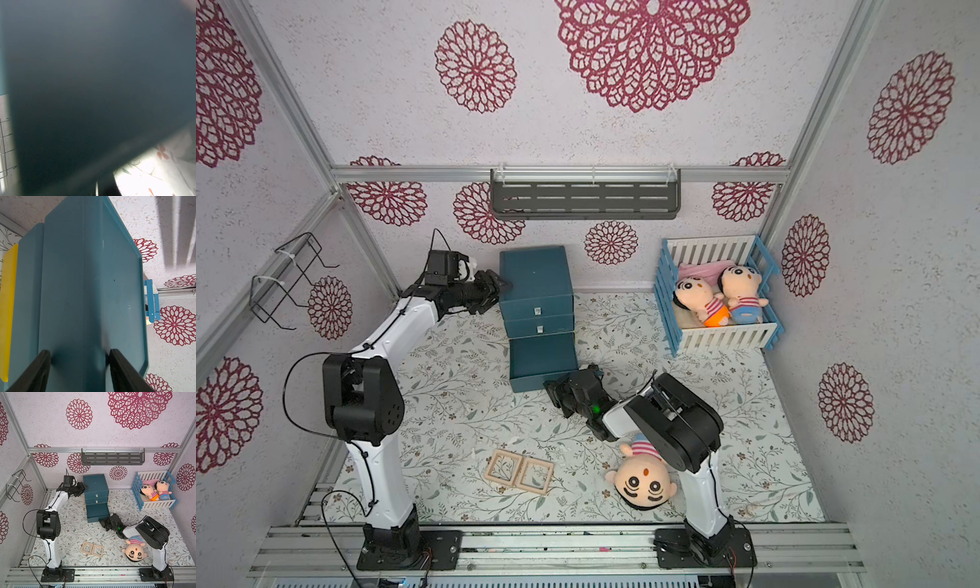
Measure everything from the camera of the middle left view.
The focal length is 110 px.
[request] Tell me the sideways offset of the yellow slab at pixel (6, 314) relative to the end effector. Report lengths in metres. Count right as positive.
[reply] -0.117
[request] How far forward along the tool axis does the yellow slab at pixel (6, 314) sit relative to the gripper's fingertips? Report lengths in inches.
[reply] 2.9
